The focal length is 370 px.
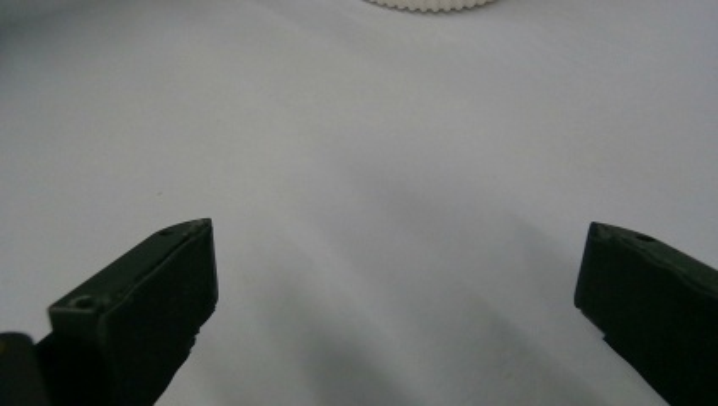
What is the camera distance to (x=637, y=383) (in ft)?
0.333

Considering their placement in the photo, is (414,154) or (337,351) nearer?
(337,351)

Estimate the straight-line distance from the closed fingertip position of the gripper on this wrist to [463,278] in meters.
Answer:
0.034

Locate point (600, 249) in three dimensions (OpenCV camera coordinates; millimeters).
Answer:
(55, 10, 82)

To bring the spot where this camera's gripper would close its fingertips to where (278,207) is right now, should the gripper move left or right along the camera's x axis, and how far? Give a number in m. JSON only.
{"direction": "left", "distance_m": 0.041}

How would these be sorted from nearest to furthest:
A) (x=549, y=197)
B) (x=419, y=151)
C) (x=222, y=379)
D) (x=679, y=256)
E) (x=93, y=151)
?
(x=679, y=256)
(x=222, y=379)
(x=549, y=197)
(x=419, y=151)
(x=93, y=151)

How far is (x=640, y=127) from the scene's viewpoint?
152 millimetres

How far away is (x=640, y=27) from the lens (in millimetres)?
189

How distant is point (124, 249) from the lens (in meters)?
0.147

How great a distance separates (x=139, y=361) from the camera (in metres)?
0.061

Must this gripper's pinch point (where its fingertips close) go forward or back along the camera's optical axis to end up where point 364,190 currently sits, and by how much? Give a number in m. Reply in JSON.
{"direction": "forward", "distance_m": 0.038}

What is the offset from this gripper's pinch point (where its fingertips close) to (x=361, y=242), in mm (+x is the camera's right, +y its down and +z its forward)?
(-8, 6, 25)

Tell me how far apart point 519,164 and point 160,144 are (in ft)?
0.548

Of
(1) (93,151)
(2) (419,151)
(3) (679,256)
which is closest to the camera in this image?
(3) (679,256)

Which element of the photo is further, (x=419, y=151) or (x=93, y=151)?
(x=93, y=151)

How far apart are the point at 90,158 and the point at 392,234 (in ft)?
0.512

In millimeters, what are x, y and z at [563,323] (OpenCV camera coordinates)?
(63, 37, 112)

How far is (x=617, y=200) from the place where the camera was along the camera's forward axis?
0.134 m

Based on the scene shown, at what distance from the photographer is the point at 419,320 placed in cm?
11.8

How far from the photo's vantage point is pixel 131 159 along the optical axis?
0.177 m

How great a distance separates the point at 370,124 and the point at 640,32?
0.490ft

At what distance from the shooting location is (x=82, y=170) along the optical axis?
177 millimetres

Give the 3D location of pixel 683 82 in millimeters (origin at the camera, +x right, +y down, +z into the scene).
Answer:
(147, -55, 164)

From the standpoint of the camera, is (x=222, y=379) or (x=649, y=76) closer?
(x=222, y=379)

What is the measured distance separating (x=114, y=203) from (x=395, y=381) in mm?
141

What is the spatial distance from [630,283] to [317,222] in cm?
10.0

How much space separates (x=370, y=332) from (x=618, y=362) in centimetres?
7.2
